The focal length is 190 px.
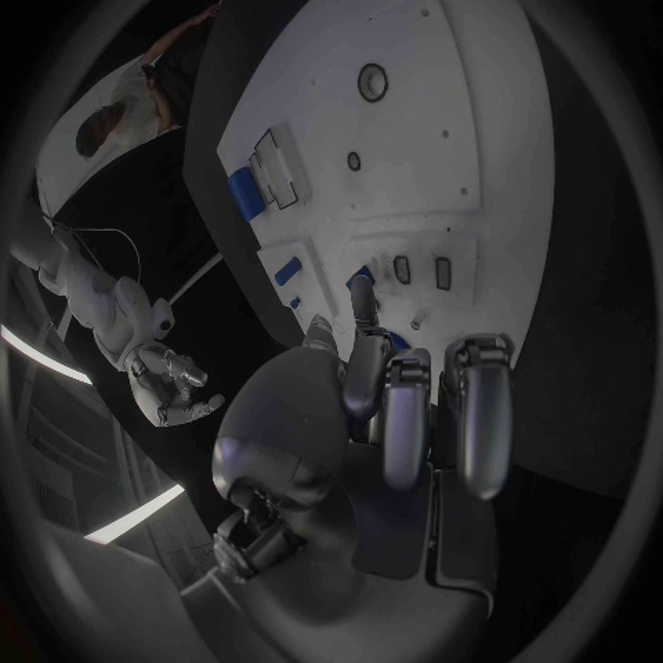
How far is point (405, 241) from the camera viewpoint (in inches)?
5.66

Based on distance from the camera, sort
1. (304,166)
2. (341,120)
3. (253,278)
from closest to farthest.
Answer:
(341,120)
(304,166)
(253,278)

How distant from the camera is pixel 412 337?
21.9 cm

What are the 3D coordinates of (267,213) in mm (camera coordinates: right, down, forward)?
(-104, -146, 261)

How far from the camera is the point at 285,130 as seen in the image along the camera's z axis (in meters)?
0.145

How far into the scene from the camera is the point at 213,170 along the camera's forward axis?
309 mm

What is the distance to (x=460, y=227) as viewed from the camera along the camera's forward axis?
11.2 centimetres

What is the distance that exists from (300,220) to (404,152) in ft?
0.511

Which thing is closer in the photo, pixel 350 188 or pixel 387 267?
pixel 350 188

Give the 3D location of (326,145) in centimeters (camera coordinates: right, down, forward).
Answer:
(-0.7, -12.8, 13.3)

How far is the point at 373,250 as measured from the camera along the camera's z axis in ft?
0.566

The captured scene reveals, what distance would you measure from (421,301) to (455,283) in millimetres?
47

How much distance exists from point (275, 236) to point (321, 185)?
13.9cm

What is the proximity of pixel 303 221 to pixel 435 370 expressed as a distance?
0.745 ft

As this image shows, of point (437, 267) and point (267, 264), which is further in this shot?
point (267, 264)

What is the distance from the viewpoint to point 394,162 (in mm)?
109

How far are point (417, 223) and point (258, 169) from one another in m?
0.193

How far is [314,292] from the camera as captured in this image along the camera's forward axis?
0.934 feet

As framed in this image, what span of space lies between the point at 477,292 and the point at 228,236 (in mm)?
559

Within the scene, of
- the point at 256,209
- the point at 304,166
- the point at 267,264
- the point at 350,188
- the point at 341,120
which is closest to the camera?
the point at 341,120

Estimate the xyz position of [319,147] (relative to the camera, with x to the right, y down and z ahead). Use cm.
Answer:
(-1.4, -13.8, 14.4)

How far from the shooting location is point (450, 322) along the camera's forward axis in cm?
16.7

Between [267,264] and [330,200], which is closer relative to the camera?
[330,200]
